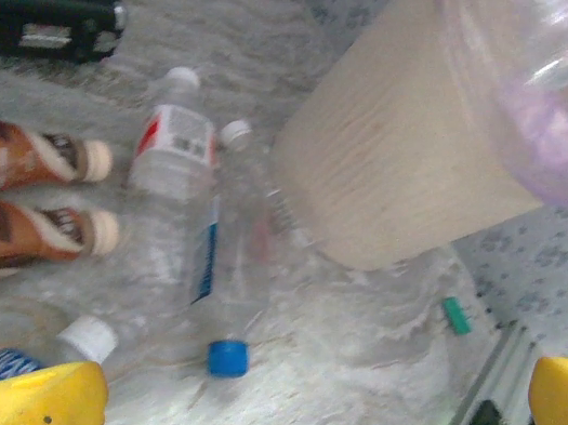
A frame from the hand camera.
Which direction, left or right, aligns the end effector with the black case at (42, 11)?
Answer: Left.
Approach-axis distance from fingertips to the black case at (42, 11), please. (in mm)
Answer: 281 mm.
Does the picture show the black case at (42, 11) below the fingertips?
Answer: No.
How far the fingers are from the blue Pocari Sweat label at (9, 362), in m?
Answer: 0.202 m.
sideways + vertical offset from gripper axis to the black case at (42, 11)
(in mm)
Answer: 204 mm left / 81 mm up.
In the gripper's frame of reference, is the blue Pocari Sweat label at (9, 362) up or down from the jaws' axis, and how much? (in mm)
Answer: 85 mm down.
